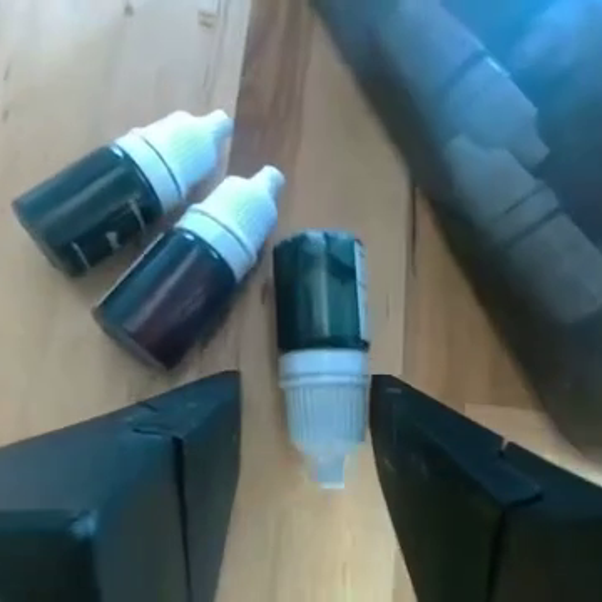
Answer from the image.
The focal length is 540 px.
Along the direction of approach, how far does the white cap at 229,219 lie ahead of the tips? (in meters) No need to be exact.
0.01 meters

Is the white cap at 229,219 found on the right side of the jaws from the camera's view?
nope

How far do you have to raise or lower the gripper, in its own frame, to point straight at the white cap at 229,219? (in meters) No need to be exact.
up: 0.03 meters

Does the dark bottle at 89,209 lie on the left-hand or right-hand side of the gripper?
left

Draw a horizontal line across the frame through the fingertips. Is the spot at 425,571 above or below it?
below

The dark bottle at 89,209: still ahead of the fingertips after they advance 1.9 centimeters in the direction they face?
nope

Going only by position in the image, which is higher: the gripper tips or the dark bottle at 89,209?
the dark bottle at 89,209

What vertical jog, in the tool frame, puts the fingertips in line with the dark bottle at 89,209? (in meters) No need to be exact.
up: 0.04 meters

